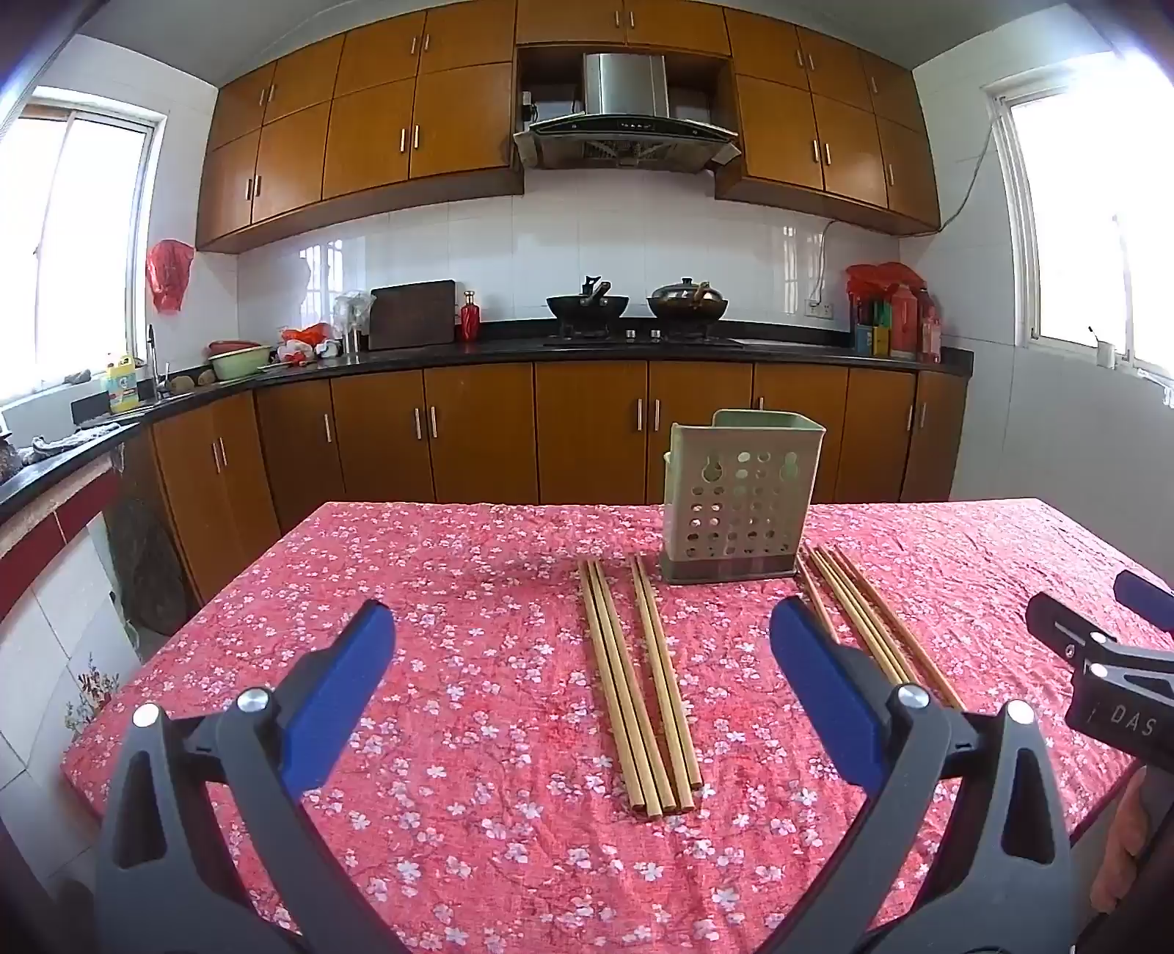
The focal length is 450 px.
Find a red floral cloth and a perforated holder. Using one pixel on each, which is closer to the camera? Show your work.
Red floral cloth: pixel (475, 809), depth ≈ 18.0 cm
Perforated holder: pixel (739, 478), depth ≈ 35.6 cm
Comparison: 18.0 < 35.6
Closer: red floral cloth
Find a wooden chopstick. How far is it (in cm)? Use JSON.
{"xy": [637, 584], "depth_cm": 38.6}
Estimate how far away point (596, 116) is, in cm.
124.3
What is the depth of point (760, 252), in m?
1.86
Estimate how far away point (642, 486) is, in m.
1.61
